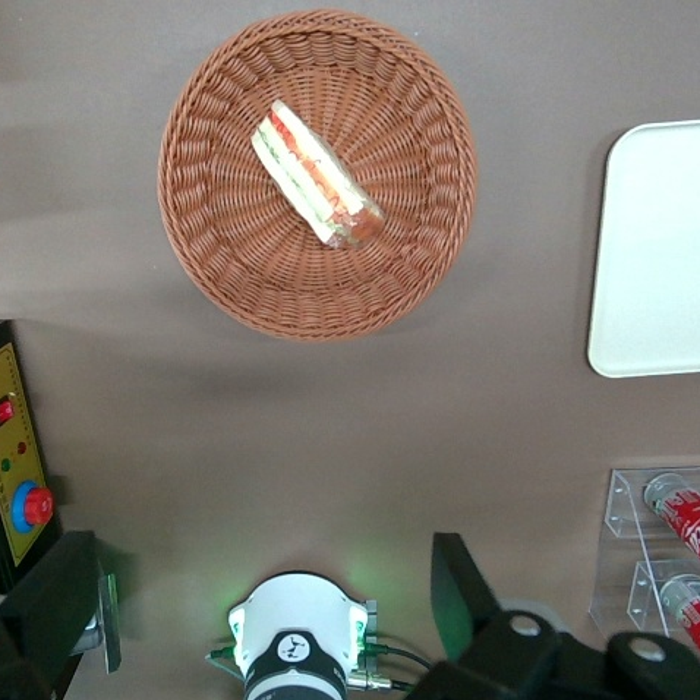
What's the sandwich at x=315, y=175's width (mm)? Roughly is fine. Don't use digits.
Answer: fifty-four millimetres
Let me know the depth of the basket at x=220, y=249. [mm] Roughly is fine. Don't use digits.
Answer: five hundred eighty-three millimetres
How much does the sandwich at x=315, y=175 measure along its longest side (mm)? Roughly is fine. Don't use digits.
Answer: one hundred forty-four millimetres
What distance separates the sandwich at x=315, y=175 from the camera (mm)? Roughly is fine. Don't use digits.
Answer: four hundred seventy-six millimetres
